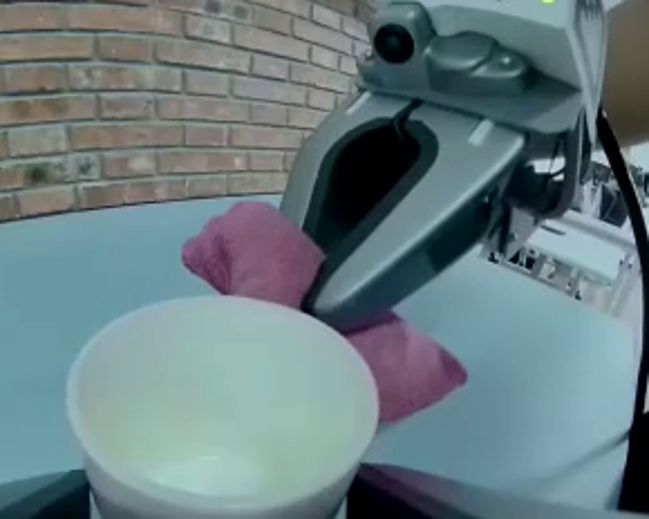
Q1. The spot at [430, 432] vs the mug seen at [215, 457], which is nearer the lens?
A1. mug seen at [215, 457]

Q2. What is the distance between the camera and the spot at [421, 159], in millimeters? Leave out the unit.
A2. 125

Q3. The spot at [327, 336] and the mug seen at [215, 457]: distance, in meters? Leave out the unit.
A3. 0.059

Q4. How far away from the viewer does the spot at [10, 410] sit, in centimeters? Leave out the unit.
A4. 12.7

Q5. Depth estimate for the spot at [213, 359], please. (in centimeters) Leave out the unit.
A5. 10.5

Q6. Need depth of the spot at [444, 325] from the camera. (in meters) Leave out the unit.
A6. 0.338

